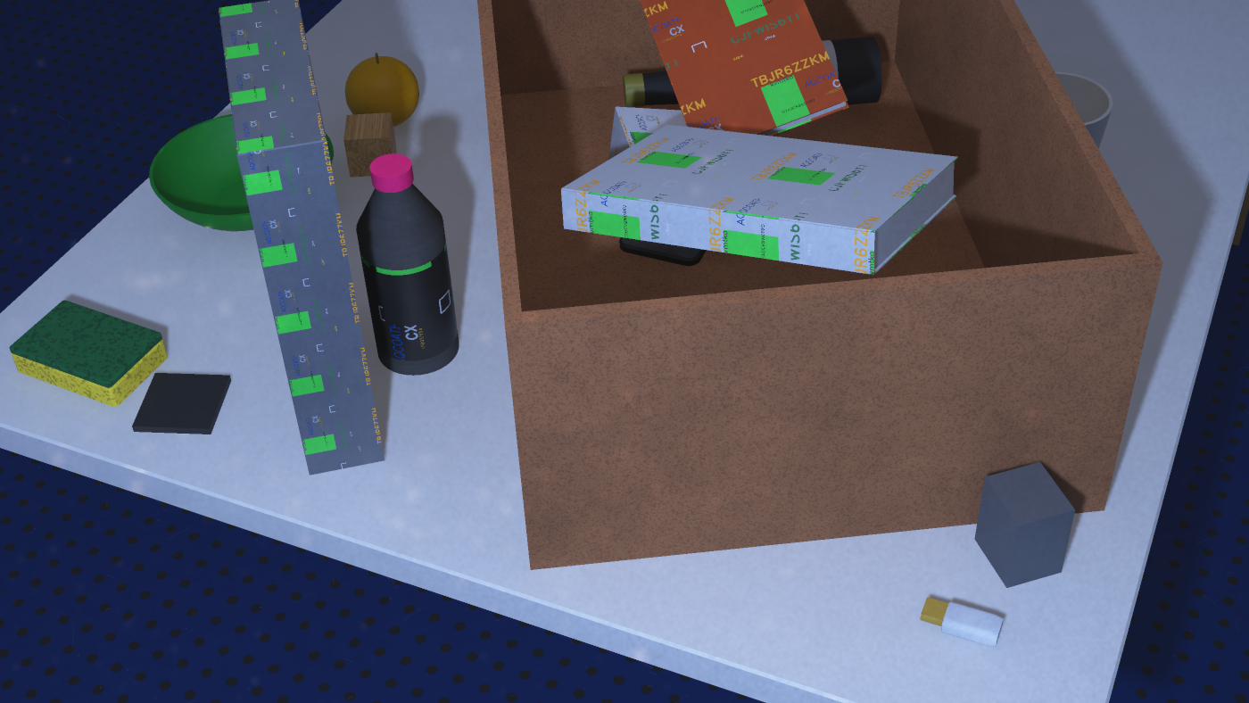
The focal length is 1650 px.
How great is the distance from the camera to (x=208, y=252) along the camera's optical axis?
1401 mm

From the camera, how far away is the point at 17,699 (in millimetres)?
1872

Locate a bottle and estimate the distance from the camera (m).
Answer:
(407,272), 1.209 m

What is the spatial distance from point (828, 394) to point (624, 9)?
596mm

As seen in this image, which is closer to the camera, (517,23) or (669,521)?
(669,521)

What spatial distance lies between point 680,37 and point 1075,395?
43.4cm

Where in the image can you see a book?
(764, 196)

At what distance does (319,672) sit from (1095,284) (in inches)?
45.59

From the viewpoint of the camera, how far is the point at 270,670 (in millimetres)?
1892

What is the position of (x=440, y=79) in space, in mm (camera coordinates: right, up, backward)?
(-177, 261, -1592)

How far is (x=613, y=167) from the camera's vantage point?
115.5 centimetres

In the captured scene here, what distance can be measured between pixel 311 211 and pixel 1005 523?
0.491 m

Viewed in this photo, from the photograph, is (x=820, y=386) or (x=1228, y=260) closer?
(x=820, y=386)

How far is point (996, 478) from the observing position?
1.091 metres

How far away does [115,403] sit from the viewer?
4.118 ft

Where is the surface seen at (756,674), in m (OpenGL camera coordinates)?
(0.085, -0.206, -1.056)

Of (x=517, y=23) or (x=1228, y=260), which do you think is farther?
(x=1228, y=260)

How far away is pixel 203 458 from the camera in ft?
3.988

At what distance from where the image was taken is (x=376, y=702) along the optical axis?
1.853 metres
